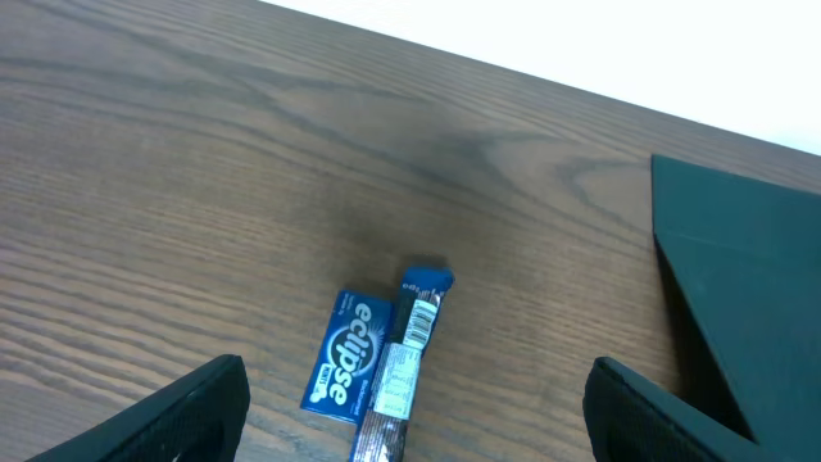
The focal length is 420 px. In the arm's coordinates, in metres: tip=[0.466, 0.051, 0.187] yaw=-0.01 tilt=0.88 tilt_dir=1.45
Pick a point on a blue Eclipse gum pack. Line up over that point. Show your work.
Blue Eclipse gum pack: pixel (338, 390)
Spot straight below the gripper: (374, 400)
Gap right in the image ≈ -0.022 m
Gap up in the image ≈ 0.006 m
Image right, in the arm's axes = (cos(yaw), sin(yaw)) = (cos(-0.01), sin(-0.01)) = (1.000, -0.010)
Image up, in the arm's axes = (-sin(yaw), cos(yaw)) = (0.010, 1.000)
Move = gap right × image right + gap up × image up = -0.022 × (1.000, -0.010) + 0.006 × (0.010, 1.000) = (-0.022, 0.006) m
New position = tip + move = (0.466, 0.051) + (-0.022, 0.006) = (0.444, 0.057) m
Distance to move = √((-0.022)² + 0.006²) = 0.023 m
Lined up already (within 0.02 m)? 0.023 ≥ 0.02, so no
